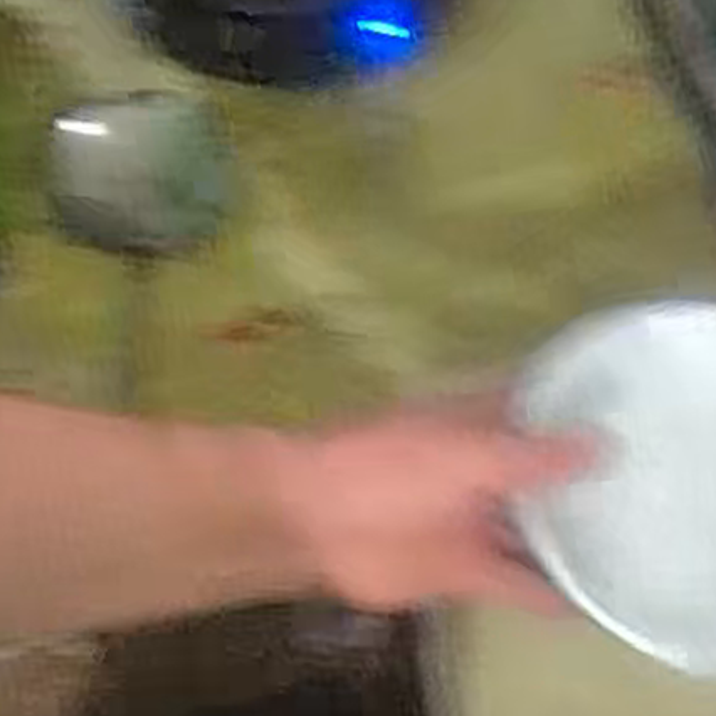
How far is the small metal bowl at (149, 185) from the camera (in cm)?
79.5
